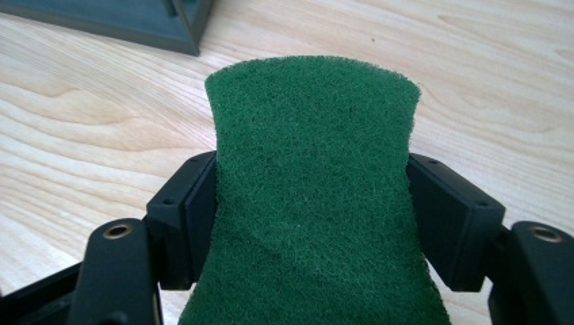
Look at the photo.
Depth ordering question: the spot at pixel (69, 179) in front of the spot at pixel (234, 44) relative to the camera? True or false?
True.
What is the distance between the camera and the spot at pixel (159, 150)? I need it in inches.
The spot at pixel (159, 150) has a depth from the camera of 6.9 inches.
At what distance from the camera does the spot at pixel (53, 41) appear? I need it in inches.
From the look of it, the spot at pixel (53, 41) is 8.5 inches from the camera.
